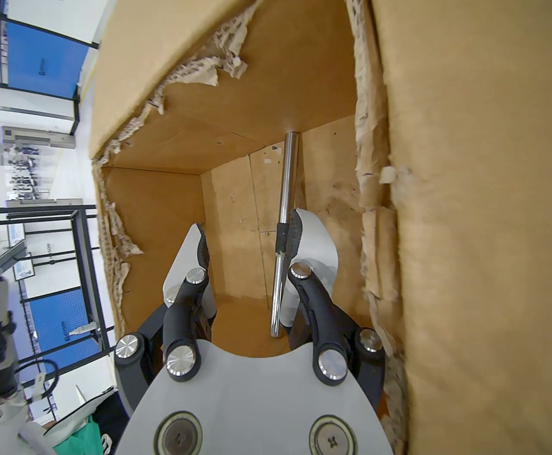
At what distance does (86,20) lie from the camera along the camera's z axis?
7.123 ft

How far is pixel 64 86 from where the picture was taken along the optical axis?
311.6 cm

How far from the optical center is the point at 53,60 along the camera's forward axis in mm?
2599

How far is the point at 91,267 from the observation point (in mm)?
1064

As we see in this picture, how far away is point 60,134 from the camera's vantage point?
146.18 inches

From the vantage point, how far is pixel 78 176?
12.085 feet

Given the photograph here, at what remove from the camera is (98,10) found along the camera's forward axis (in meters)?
2.09

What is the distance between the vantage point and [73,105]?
11.462 ft
